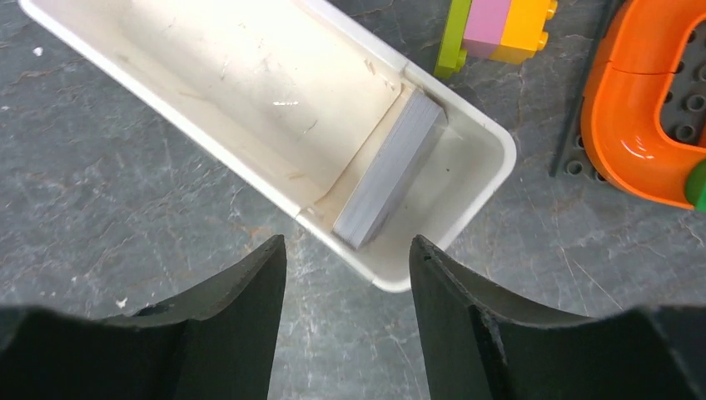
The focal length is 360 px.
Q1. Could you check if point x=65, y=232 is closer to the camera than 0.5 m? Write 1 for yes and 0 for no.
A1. 1

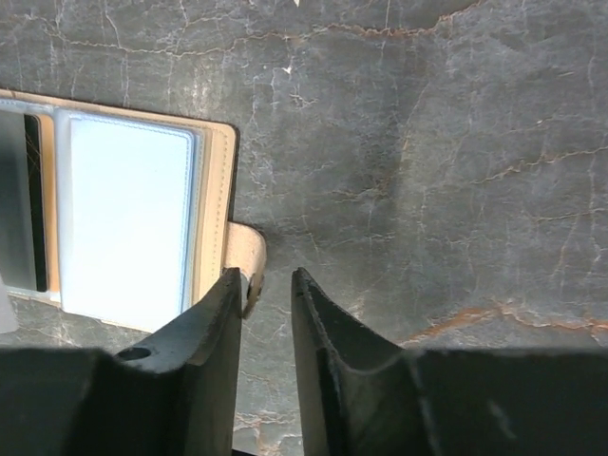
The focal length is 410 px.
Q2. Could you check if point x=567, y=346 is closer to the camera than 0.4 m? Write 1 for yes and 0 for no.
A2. 1

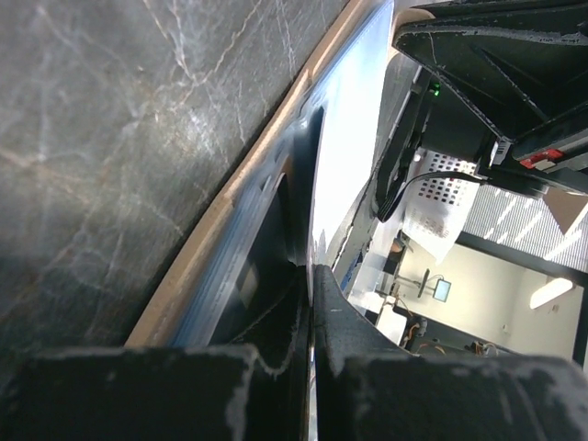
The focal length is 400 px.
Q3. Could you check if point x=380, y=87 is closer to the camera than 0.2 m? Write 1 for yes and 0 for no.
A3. 1

